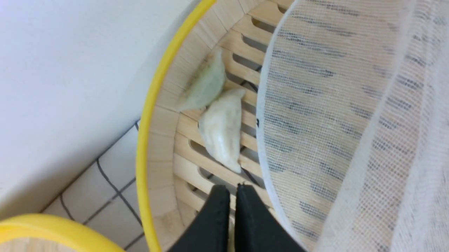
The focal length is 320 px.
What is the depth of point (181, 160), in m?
0.244
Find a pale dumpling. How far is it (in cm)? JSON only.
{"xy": [220, 120], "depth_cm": 21.9}
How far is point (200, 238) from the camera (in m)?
0.079
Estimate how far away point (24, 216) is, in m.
0.210
